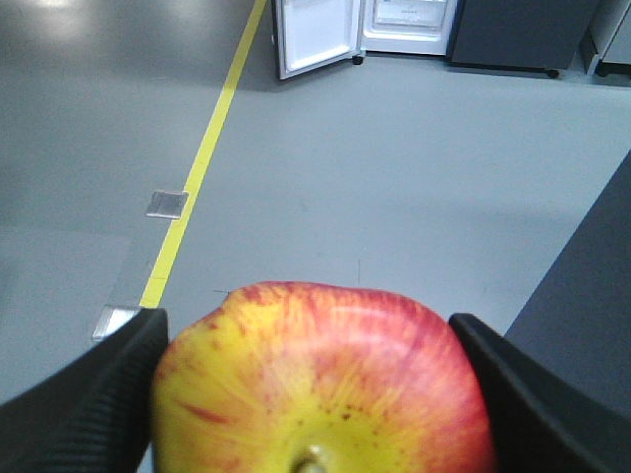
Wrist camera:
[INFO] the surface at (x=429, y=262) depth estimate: 5 feet
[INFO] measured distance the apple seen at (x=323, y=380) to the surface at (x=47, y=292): 5 feet
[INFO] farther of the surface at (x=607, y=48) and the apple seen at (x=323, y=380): The surface at (x=607, y=48)
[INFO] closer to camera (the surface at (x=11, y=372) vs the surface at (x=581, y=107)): The surface at (x=11, y=372)
